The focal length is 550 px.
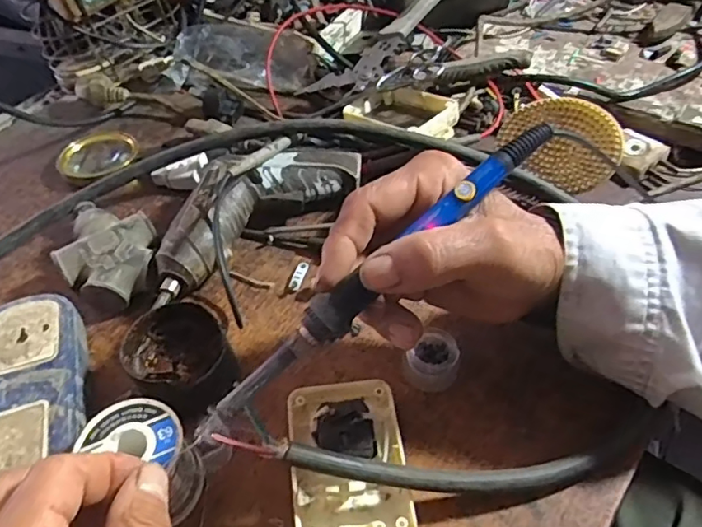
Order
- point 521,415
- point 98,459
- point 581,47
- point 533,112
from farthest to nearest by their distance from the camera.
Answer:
point 581,47
point 533,112
point 521,415
point 98,459

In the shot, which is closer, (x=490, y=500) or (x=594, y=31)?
(x=490, y=500)

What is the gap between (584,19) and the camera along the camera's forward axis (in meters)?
0.576

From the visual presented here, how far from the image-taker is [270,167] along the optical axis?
0.420 meters

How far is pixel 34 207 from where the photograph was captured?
0.458 meters

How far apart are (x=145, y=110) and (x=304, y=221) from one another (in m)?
0.229

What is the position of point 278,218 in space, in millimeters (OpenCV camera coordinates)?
(-56, -34, 422)

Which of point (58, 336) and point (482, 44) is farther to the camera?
point (482, 44)

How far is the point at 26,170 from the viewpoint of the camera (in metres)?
0.491

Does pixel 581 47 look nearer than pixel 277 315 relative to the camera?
No

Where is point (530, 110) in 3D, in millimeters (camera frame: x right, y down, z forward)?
(144, -123, 445)

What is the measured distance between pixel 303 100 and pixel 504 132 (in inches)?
7.94

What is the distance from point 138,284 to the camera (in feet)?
1.230

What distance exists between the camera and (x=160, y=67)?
551 mm

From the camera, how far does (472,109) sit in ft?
1.692

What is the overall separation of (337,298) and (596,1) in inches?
20.27

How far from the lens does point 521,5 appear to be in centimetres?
62.0

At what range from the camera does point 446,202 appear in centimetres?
25.7

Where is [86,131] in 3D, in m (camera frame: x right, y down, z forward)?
(-0.250, -0.125, 0.523)

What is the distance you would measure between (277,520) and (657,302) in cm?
22.2

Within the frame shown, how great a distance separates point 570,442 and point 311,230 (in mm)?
225

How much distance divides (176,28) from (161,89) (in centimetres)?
9.4

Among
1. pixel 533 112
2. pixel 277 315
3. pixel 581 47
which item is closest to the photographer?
pixel 277 315
